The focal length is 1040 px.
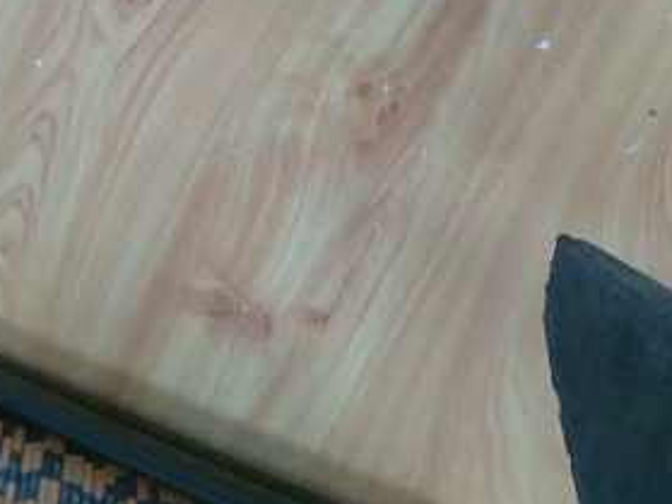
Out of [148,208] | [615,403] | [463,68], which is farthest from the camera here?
[148,208]

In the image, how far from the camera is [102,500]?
13.99 inches

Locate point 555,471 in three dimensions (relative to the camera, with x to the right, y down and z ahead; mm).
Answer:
(67, 67, 339)

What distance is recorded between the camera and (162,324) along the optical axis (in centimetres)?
37.9

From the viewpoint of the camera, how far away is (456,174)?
33.2 centimetres

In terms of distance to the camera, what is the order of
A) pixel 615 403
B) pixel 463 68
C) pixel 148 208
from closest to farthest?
pixel 615 403, pixel 463 68, pixel 148 208

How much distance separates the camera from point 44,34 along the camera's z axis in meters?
0.376

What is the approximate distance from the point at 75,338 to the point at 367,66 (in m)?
0.155

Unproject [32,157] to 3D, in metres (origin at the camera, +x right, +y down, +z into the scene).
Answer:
(-0.116, -0.036, 0.387)

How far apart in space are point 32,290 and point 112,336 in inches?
1.50

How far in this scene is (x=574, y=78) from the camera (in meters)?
0.314

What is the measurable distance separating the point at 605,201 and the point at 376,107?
0.076 m

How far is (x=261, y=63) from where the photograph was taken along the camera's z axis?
0.348 m

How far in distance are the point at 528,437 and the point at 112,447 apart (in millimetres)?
136

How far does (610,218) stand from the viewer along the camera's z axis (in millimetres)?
318

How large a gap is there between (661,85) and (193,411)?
7.66 inches

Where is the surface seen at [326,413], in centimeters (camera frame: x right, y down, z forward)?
(-0.4, 5.4, 36.3)

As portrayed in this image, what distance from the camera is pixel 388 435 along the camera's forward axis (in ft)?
1.169

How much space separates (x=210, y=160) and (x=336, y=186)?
0.047 meters

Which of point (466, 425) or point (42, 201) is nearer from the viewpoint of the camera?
point (466, 425)

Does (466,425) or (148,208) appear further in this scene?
(148,208)

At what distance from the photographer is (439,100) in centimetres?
32.9
